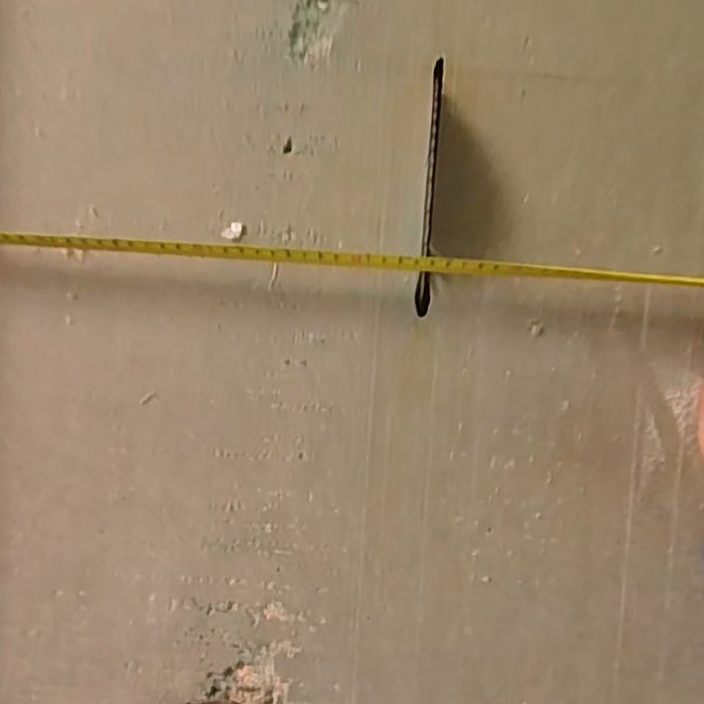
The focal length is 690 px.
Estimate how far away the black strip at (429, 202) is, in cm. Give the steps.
Endpoints: (439, 57), (421, 318)
Physical span ≈ 16.7 cm
Span in pixels = sqrt((439 - 421)^2 + (318 - 57)^2) = 262 px
Distance = focal length * physical span / span in pixels = 690 * 16.7 / 262 = 44.0 cm
